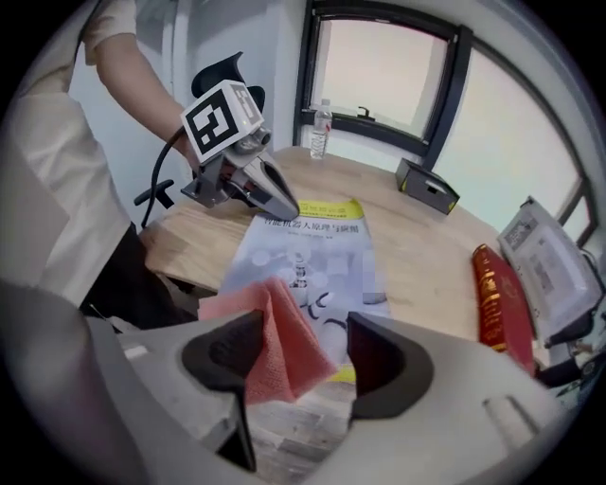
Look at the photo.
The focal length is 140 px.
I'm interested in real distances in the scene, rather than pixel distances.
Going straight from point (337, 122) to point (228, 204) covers 94.3 centimetres.
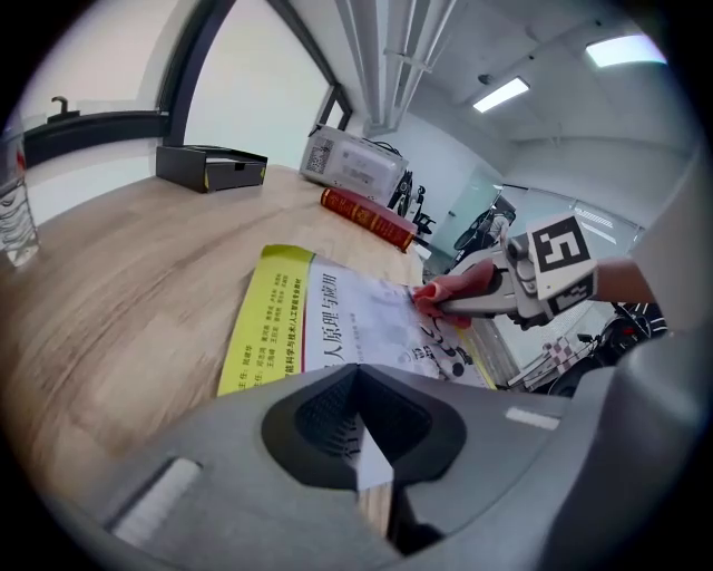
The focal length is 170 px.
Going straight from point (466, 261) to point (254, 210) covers 36.6 centimetres.
